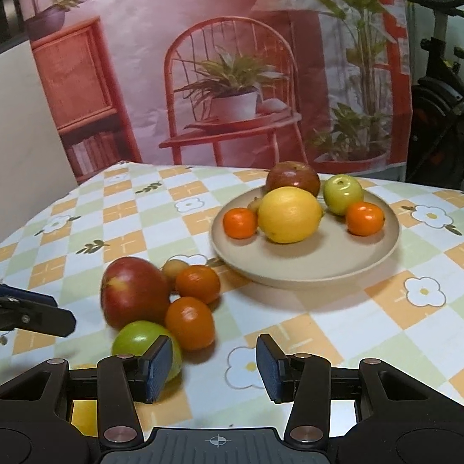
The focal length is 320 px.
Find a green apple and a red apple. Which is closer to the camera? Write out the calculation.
Green apple: pixel (343, 190), depth: about 31.9 cm
Red apple: pixel (135, 291), depth: about 23.3 cm
Depths: 23.3 < 31.9
Answer: red apple
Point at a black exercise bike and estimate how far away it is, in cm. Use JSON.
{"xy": [456, 150], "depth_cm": 88.4}
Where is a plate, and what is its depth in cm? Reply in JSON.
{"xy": [333, 255], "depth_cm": 29.1}
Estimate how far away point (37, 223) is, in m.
0.519
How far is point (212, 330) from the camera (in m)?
0.231
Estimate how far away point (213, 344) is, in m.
0.242
